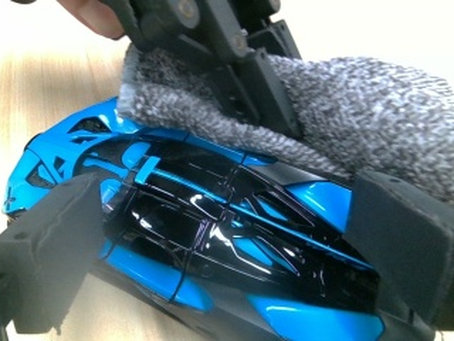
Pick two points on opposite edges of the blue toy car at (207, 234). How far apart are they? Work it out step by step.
Physical size ≈ 11.5 cm
Endpoints: (17, 164), (378, 298)
Apparent size = √((378 - 17)² + (298 - 164)²) = 385 px
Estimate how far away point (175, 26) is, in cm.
8.2
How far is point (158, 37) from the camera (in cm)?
8.6
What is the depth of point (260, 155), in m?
0.11
